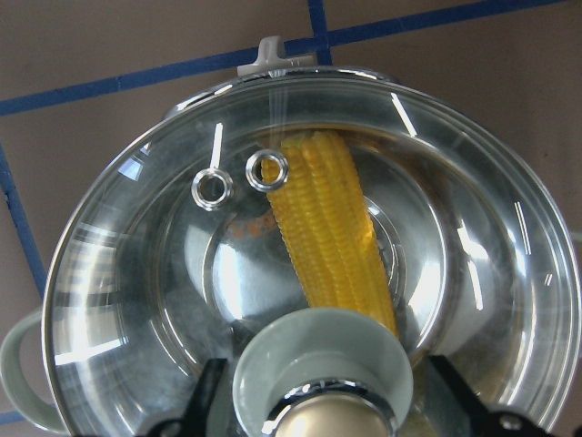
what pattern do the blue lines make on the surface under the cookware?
a grid of crossing lines

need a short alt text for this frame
An ear of corn in a metal pot seen through a clear glass lid.

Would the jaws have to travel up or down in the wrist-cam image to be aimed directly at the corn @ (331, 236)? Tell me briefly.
Looks like up.

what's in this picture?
A wrist or gripper camera looks down at a pot with a glass lid and a yellow ear of corn inside, sitting on a brownish surface with blue lines.

